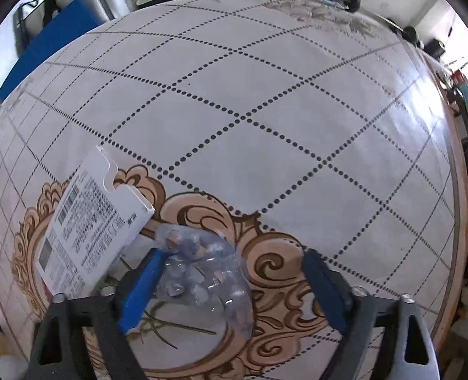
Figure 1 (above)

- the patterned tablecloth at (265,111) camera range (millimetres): 149
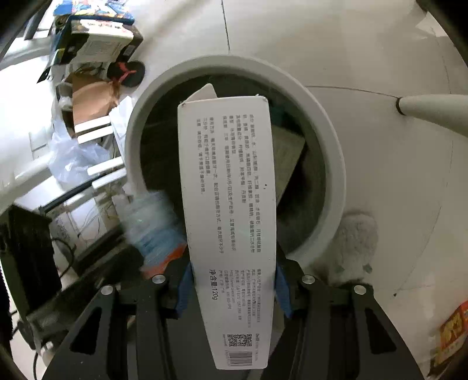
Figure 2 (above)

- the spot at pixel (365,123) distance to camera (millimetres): 278
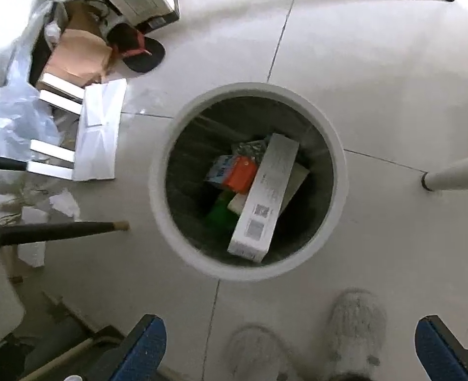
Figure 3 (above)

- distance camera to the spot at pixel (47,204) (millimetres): 777
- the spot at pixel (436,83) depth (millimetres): 558
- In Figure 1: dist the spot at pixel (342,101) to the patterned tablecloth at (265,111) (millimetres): 83
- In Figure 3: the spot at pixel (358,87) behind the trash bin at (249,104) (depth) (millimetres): 184
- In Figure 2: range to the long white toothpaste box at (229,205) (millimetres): 86
